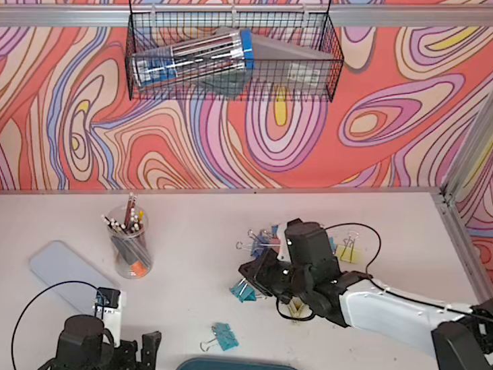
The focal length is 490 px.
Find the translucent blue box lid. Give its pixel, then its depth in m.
(61, 269), 1.063 m
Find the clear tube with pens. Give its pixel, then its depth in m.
(234, 52), 0.794 m
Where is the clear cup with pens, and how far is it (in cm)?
(130, 242), 98.2 cm
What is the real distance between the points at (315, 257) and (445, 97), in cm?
59.6
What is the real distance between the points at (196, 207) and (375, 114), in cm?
47.4
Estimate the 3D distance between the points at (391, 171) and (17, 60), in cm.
90.8
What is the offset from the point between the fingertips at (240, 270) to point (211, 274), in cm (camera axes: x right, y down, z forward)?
-5.1, 1.7, 12.2
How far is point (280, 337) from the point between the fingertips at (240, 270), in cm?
16.1
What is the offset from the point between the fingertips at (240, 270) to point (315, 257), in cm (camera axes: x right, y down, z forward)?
9.4, -3.4, -20.2
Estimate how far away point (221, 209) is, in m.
1.261
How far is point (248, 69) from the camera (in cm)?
81.1
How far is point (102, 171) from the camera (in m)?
1.217
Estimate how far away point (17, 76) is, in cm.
102.1
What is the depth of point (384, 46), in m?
0.989
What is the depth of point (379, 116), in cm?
111.8
